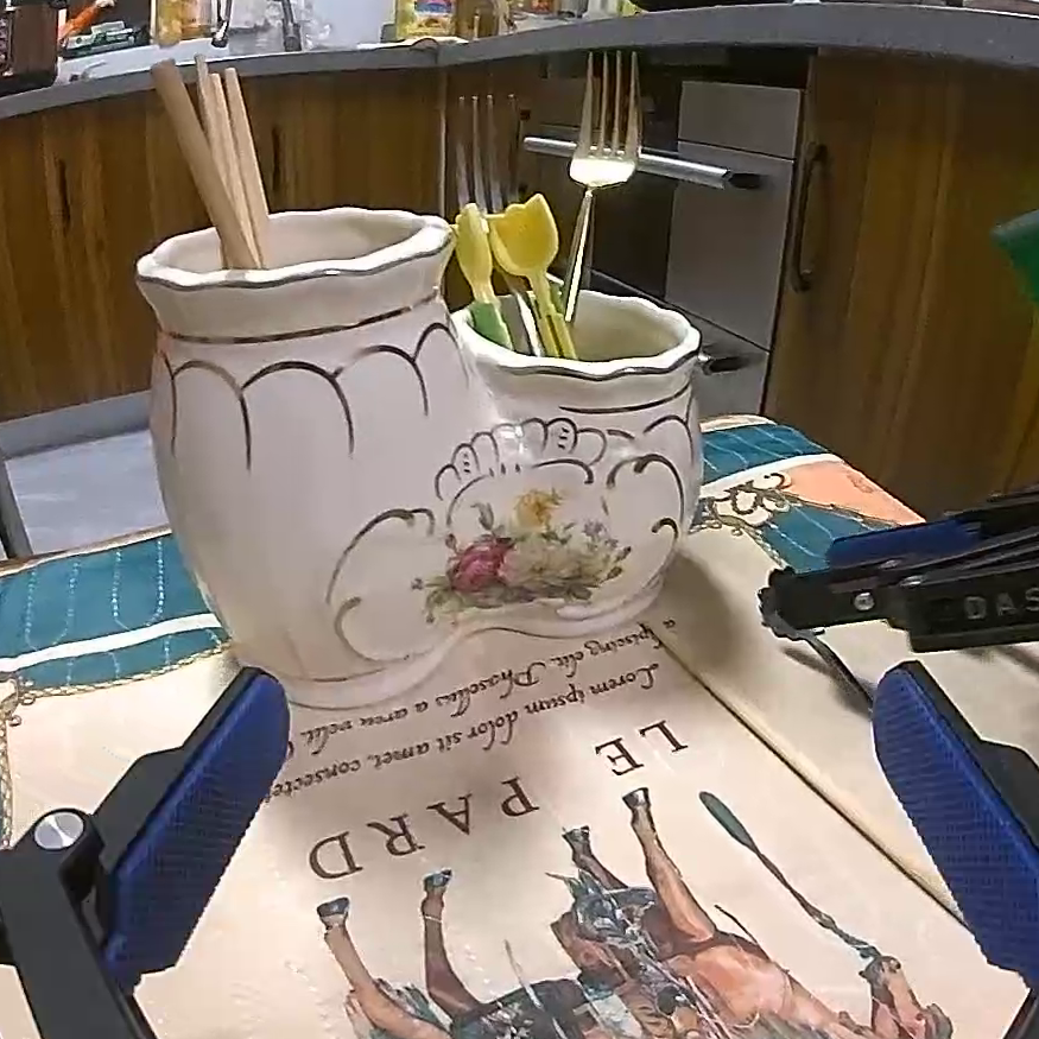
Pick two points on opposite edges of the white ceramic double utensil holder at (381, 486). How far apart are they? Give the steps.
Real size ≈ 13.3 cm
Opposite edges: (410, 213), (448, 651)
Size in pixels = √((448 - 410)² + (651 - 213)²) = 440 px
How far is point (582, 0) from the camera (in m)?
1.63
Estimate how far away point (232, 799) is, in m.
0.09
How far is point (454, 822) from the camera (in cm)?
17.5
